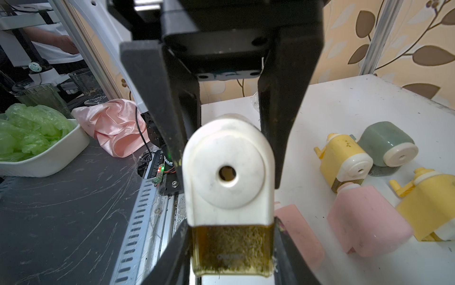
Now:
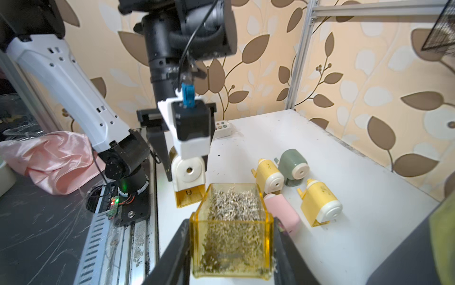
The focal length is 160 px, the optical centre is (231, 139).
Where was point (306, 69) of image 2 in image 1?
[405, 10]
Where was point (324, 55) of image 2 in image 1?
out of view
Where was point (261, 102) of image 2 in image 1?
[326, 67]
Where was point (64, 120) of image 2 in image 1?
[123, 91]
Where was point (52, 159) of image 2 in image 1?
[113, 124]
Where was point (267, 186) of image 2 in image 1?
[344, 171]
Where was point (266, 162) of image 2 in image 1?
[343, 138]
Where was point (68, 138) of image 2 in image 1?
[124, 105]
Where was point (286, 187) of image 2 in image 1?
[370, 176]
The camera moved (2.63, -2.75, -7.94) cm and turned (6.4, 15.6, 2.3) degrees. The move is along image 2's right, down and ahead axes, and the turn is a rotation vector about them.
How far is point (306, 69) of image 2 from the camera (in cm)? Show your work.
Same point in image 1: (405, 10)
Lens distortion: small, but non-square pixels can throw off triangulation
Depth by eye: about 74.5 cm
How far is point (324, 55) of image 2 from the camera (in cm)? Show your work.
Same point in image 1: out of view, so can't triangulate
Depth by eye: about 65.6 cm
